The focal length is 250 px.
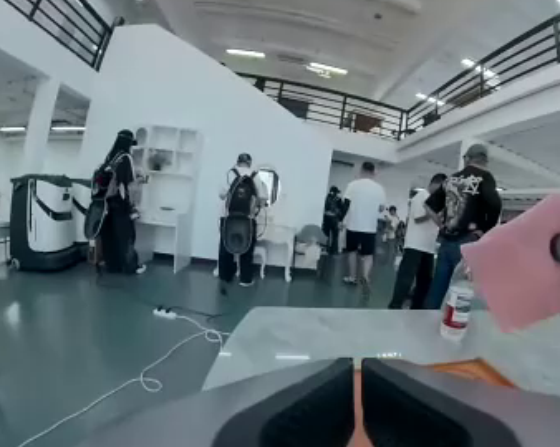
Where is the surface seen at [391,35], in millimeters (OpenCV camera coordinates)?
(2674, -5221, 5493)

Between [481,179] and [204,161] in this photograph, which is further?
[204,161]

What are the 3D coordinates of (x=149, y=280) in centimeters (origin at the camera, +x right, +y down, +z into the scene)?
(-152.3, 63.0, 287.4)

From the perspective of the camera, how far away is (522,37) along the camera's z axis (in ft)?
6.054

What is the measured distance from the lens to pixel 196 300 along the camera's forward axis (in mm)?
2489

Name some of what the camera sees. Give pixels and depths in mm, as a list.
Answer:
- box (486,374): 246 mm
- cloth (534,259): 134 mm

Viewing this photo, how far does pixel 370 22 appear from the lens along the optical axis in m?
5.316

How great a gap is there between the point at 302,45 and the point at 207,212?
640.7 centimetres

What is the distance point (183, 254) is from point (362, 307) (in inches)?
96.48

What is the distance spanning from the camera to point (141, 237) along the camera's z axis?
3.457 m

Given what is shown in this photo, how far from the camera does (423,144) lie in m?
4.069

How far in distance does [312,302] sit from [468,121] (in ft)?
10.836

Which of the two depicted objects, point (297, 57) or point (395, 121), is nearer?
point (395, 121)

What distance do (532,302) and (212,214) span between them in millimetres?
3822

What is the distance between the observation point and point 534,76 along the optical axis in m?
1.549

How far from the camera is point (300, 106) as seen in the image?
5.394m

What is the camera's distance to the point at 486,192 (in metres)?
1.262

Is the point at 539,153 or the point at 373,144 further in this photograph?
the point at 373,144
